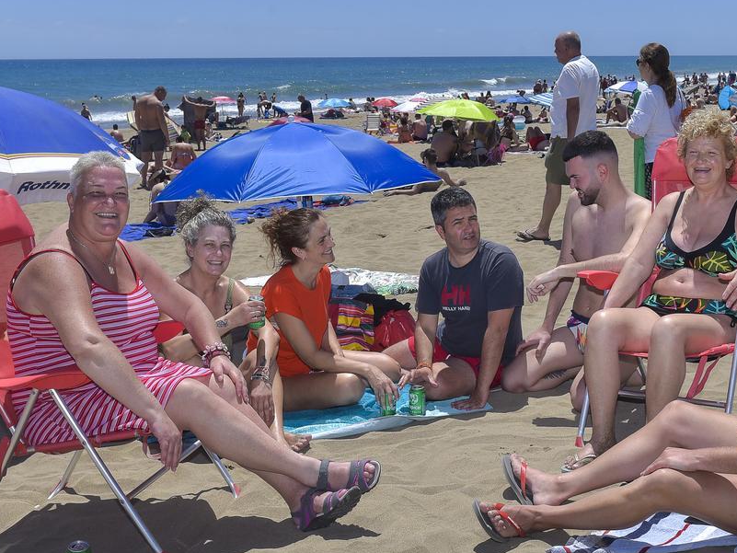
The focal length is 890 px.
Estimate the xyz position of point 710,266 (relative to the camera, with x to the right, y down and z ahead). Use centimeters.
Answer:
(143, -4, 364)

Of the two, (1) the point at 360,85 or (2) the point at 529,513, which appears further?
(1) the point at 360,85

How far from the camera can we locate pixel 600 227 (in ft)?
14.4

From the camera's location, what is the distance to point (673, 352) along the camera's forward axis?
3.27 metres

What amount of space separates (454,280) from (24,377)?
80.9 inches

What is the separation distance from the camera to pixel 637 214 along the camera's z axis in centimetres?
429

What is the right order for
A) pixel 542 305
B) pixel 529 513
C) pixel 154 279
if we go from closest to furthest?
pixel 529 513
pixel 154 279
pixel 542 305

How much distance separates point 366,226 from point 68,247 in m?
6.38

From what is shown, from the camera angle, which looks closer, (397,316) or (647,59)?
(397,316)

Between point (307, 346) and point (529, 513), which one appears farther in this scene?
point (307, 346)

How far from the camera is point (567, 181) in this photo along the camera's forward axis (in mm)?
8051

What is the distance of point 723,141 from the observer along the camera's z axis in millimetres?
3656

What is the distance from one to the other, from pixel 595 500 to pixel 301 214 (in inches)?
79.9

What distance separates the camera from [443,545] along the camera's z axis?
2829mm

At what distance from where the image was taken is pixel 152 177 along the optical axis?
1233 centimetres

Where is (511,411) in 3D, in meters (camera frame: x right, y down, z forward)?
(0.67, 0.63, 4.13)

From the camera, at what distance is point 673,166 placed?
4588 mm

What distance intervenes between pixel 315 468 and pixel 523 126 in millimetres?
20702

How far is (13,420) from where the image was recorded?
10.5 feet

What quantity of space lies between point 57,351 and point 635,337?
2145 mm

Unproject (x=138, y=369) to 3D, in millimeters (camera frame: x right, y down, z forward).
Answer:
(-819, 332, 3228)

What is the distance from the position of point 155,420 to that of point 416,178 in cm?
259

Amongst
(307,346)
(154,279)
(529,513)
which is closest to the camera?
(529,513)
